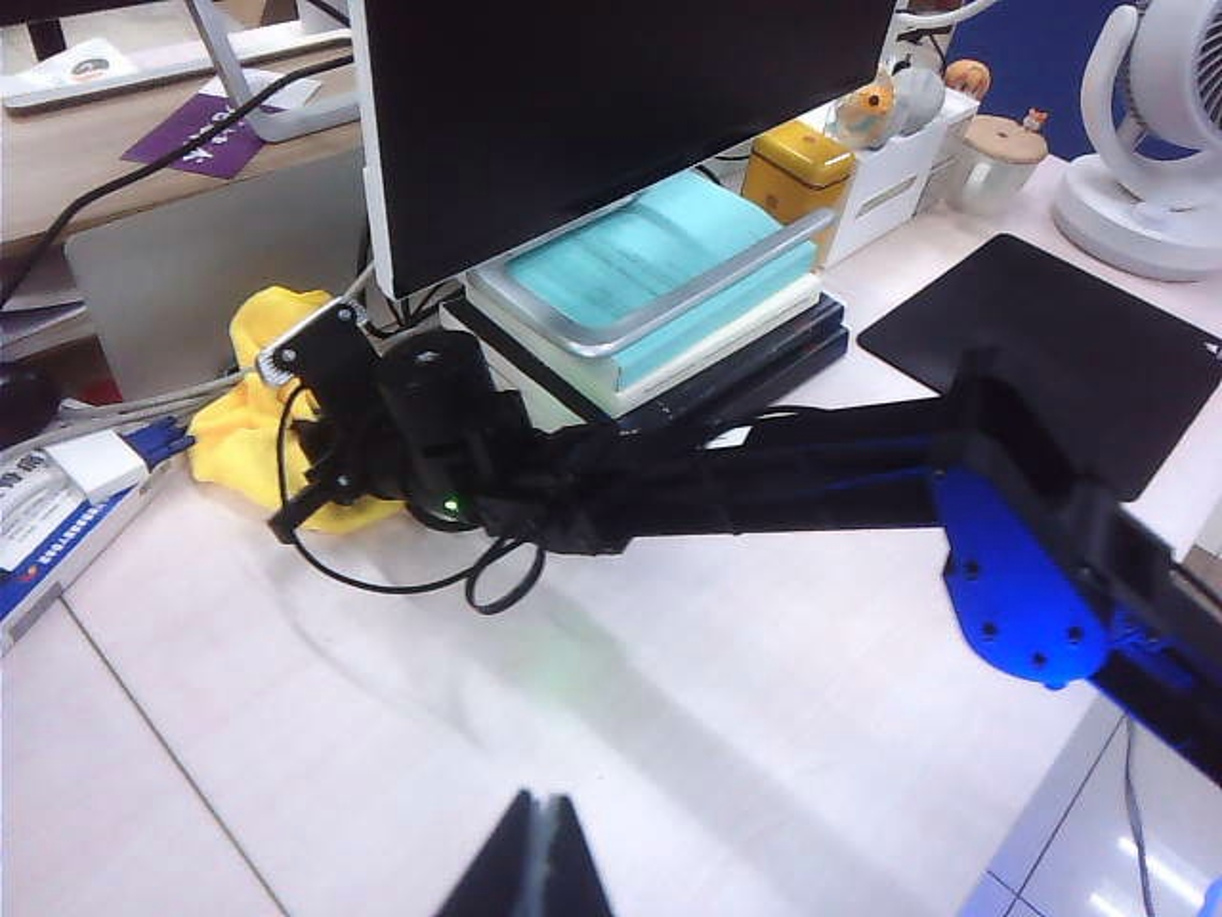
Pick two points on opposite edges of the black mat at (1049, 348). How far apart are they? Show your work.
Physical size ≈ 27.1 cm
Endpoints: (934, 281), (1186, 429)
Apparent size = √((1186 - 934)² + (429 - 281)²) = 292 px
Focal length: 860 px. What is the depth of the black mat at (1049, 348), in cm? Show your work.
Distance = focal length · physical size / apparent size = 860 · 27.1 / 292 = 79.8 cm
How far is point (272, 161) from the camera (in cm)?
62.4
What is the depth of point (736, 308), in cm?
69.6
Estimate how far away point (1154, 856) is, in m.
1.25
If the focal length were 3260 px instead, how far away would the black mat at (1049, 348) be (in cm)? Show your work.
Distance = focal length · physical size / apparent size = 3260 · 27.1 / 292 = 302.6 cm
